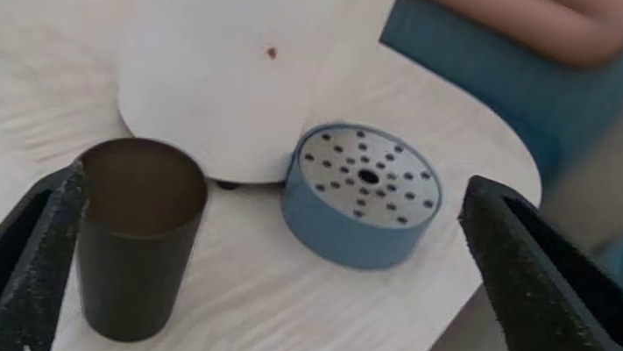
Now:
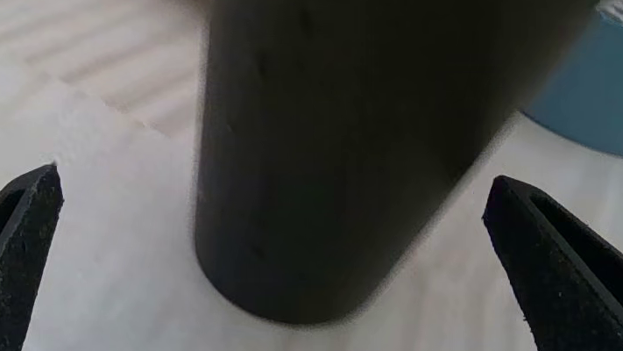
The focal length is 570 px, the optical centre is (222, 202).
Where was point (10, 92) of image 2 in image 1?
[24, 179]
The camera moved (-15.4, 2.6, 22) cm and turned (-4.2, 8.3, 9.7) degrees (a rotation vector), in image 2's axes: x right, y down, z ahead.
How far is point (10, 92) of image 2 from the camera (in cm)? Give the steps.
Match in image 1: (24, 179)
Lens distortion: small
Without the rotation = (24, 179) rotated by (4.2, -8.3, -9.7) degrees = (-80, 178)
Parallax in x = -80 − 10 = -90 px
Pixels from centre = -80 − 222 = -302 px
Depth = (focal length × move right − pixels from centre × move ahead) ÷ parallax = (570 × (-15.4) − (-302) × 22) ÷ (-90) = (-8778 − (-6644)) ÷ (-90) = -2134 ÷ (-90) = 23.7 cm
